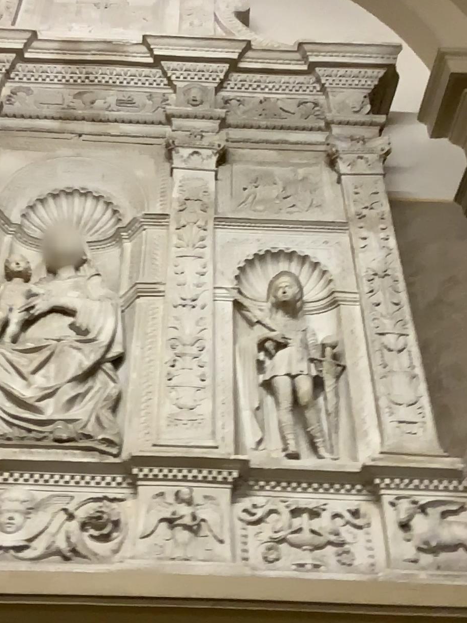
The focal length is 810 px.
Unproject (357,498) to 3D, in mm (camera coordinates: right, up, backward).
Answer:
(294, -444, -1945)

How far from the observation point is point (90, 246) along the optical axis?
100 inches

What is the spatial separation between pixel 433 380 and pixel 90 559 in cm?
119

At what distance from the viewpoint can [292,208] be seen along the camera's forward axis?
268 centimetres

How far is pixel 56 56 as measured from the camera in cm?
303

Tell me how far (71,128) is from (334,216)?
98 centimetres

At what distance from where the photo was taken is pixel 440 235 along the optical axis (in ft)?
9.47

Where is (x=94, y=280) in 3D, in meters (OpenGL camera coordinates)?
(-0.42, 0.09, -2.43)

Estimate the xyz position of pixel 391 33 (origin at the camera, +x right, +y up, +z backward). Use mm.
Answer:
(686, 1209, -3566)

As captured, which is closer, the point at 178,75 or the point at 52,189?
the point at 52,189

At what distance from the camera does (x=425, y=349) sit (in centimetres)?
254

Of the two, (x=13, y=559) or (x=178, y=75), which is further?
(x=178, y=75)

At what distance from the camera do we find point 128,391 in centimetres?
213

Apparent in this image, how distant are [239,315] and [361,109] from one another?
113 centimetres

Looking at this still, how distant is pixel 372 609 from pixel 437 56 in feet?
7.12

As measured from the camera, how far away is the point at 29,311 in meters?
2.30

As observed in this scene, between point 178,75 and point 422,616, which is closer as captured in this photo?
point 422,616

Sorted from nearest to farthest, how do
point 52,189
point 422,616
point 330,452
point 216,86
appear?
point 422,616
point 330,452
point 52,189
point 216,86

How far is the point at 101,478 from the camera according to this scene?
193 centimetres

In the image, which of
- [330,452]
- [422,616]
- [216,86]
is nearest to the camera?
[422,616]

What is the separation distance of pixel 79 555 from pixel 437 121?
7.17ft

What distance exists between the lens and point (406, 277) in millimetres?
2747

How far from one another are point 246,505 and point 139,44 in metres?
1.93
